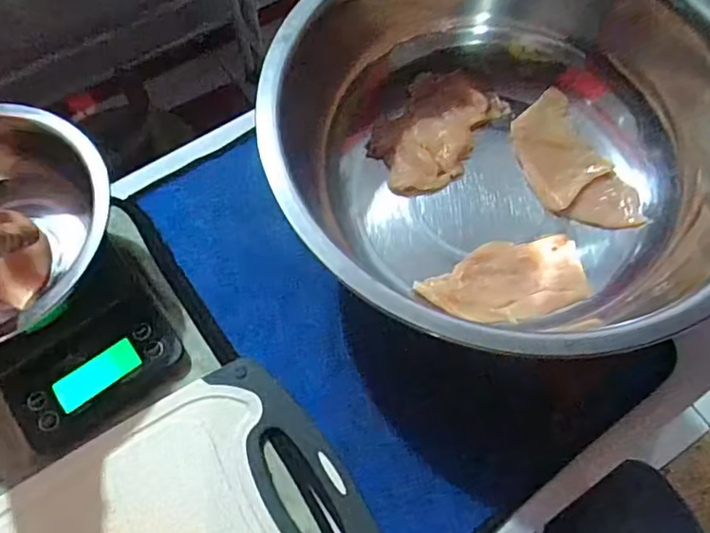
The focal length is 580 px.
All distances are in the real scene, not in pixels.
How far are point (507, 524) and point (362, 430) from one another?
0.120 m

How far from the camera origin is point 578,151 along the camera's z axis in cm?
51.9

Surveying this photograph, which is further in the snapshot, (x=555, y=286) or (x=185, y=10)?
(x=185, y=10)

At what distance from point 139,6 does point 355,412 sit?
983 millimetres

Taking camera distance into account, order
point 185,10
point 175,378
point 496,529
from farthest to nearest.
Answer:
point 185,10 > point 175,378 > point 496,529

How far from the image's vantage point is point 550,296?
46.7 cm

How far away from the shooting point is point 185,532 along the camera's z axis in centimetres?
40.6

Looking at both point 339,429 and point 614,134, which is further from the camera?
point 614,134

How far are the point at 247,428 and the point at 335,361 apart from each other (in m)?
0.082

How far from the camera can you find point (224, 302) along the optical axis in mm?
482

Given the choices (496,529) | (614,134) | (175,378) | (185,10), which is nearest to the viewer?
(496,529)

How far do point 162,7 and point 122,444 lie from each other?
37.20 inches

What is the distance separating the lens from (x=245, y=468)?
1.386ft

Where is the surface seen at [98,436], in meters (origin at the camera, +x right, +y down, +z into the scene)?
(-0.192, 0.127, 0.435)

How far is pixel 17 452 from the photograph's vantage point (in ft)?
1.399

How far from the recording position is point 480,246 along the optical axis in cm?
49.6

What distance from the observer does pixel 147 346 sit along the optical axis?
0.460m

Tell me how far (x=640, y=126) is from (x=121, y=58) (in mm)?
989

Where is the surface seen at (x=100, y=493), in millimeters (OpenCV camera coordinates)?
(-182, 162, 415)

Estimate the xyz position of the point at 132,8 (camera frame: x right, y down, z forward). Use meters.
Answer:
(-0.421, -0.489, 1.093)

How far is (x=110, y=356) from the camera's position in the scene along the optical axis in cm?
45.2

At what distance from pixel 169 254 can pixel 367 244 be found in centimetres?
17.0
